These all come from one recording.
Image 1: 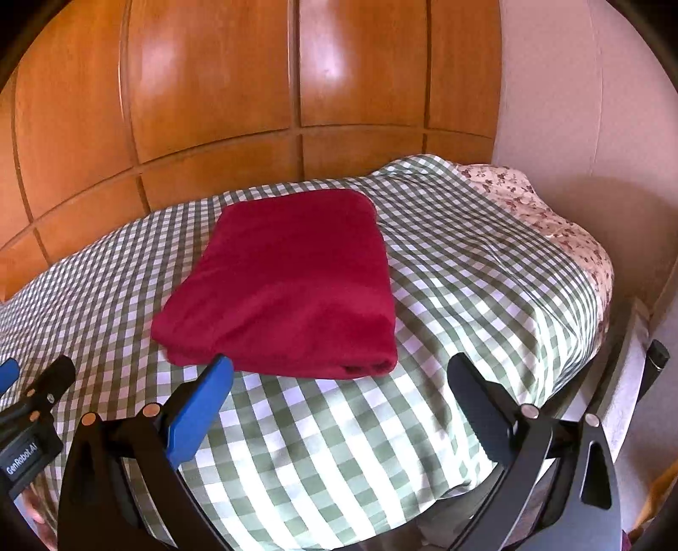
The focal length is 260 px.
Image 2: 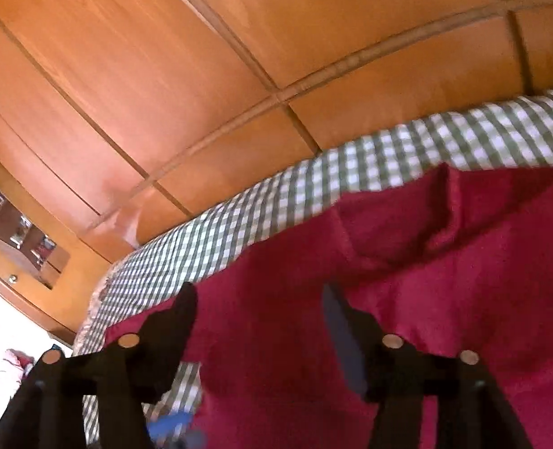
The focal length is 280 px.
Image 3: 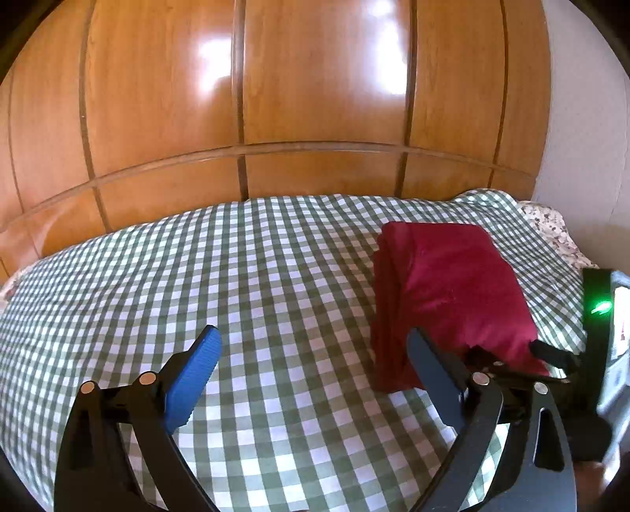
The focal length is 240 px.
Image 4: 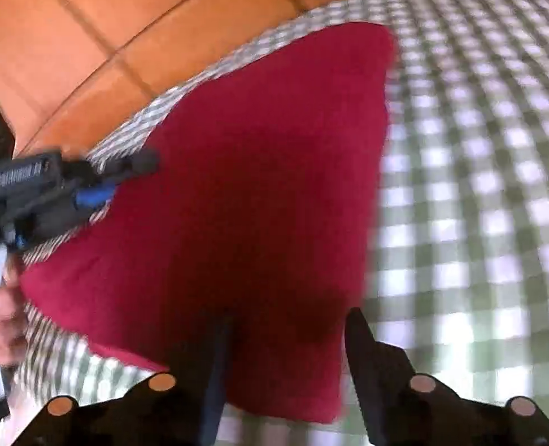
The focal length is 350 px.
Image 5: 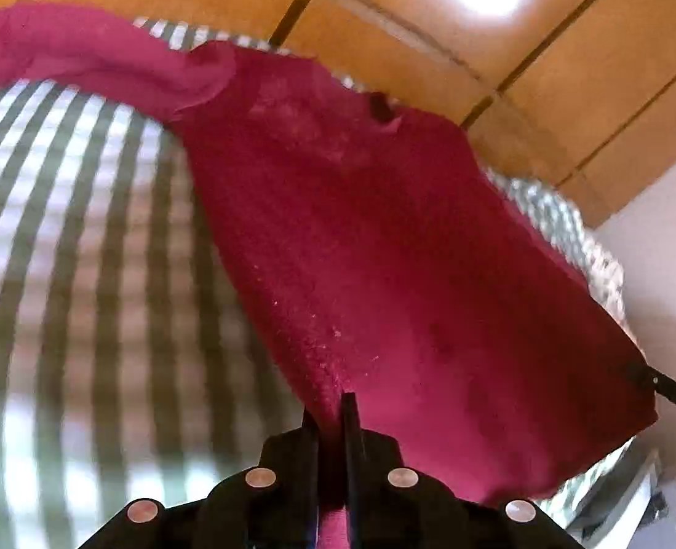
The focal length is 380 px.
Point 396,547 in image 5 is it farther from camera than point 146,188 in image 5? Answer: No.
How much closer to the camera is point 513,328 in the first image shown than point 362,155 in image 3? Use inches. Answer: 11.1 inches.
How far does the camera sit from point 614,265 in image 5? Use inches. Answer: 35.4 inches.
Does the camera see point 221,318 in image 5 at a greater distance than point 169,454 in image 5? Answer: Yes.
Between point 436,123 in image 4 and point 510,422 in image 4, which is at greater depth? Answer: Point 436,123 in image 4.
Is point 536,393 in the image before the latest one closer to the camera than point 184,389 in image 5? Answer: Yes.
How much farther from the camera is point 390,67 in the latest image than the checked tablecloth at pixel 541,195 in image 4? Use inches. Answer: 15.8 inches.
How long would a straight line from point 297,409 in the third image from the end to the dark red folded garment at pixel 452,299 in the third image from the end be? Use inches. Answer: 6.8 inches.
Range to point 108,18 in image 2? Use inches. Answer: 11.8 inches.
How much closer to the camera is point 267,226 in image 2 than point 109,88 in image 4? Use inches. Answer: 11.5 inches.
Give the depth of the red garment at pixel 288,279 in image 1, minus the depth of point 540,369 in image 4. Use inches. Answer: 4.1 inches.
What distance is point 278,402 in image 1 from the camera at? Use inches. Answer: 7.6 inches.
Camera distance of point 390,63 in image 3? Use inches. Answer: 14.8 inches.
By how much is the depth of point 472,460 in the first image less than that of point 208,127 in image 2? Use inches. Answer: 11.1 inches.
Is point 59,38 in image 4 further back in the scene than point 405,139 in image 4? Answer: Yes.
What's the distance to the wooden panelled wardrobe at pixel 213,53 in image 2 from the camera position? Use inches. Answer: 13.9 inches.
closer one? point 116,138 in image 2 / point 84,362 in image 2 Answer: Point 84,362 in image 2.
